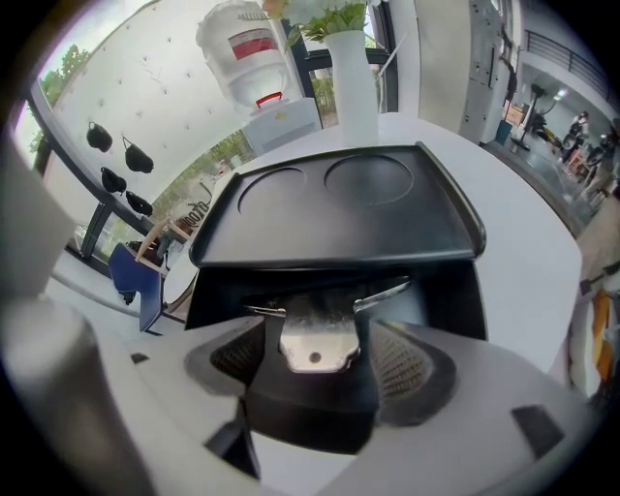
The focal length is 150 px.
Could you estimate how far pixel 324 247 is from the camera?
9.8 centimetres

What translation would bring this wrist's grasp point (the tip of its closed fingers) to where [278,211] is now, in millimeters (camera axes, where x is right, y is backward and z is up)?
(-26, -22, 85)

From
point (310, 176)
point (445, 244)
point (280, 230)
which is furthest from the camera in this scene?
point (310, 176)

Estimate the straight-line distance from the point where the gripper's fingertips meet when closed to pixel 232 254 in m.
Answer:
0.08

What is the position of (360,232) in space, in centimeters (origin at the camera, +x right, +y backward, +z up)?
(3.2, -9.7, 0.9)

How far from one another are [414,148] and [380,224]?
120 millimetres

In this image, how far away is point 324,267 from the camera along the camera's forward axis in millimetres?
93

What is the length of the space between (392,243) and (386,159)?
0.336 ft

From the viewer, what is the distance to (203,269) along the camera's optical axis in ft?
0.40

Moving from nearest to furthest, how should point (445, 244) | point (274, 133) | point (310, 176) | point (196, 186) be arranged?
point (445, 244), point (310, 176), point (274, 133), point (196, 186)

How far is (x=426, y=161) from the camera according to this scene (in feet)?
0.37

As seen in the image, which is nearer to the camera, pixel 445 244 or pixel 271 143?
pixel 445 244

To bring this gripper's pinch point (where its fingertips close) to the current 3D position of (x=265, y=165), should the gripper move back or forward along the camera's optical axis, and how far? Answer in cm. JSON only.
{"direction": "forward", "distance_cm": 24.9}

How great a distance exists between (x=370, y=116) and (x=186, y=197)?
3.748 feet

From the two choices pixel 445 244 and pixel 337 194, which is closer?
pixel 445 244

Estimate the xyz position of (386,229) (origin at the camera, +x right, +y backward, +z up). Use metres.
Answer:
(0.049, -0.093, 0.012)

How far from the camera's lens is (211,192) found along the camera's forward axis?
34.93 inches

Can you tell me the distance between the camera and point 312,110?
46.7cm

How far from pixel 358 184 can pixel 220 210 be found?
0.507 ft

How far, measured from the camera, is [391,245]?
8.7 centimetres

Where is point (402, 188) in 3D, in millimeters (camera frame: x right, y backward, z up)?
(73, -106, 49)

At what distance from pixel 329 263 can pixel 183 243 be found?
1.31 m

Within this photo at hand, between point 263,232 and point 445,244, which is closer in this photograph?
point 445,244

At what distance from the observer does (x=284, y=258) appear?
0.10 m

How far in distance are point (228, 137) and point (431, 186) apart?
133.4 centimetres

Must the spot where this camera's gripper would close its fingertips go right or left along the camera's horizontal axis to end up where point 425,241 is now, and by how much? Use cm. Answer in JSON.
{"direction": "right", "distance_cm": 7.9}

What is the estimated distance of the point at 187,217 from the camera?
2.712ft
